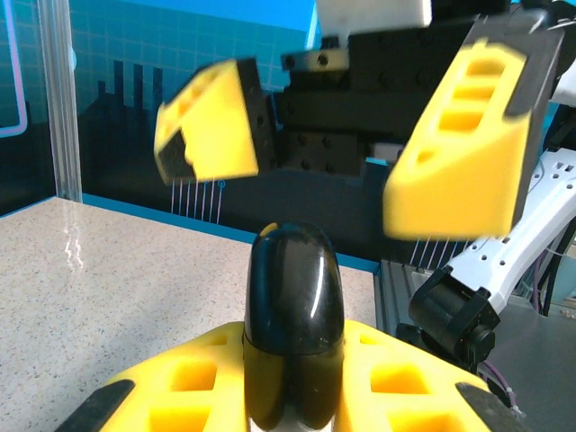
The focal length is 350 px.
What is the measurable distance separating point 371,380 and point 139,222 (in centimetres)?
72.7

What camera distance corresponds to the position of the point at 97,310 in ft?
1.550

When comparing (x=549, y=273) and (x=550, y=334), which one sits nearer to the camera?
(x=550, y=334)

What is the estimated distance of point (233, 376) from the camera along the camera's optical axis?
6.4 centimetres

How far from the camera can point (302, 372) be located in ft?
0.204

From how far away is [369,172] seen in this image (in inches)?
26.96

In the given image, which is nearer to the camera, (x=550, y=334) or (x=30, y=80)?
(x=550, y=334)

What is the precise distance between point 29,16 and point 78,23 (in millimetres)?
78

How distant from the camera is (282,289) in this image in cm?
6.5

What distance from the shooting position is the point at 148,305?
1.634ft

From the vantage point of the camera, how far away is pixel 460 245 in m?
0.698

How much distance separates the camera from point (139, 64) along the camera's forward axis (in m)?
0.693

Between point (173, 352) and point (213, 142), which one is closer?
point (173, 352)

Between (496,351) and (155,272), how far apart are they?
21.65 inches

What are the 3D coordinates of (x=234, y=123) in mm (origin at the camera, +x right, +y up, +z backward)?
(-26, 44, -168)

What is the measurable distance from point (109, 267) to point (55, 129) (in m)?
0.384

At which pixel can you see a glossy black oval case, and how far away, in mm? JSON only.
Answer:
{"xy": [292, 333], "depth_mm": 62}

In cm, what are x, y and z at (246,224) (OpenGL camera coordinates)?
(-9.2, -2.0, -77.7)
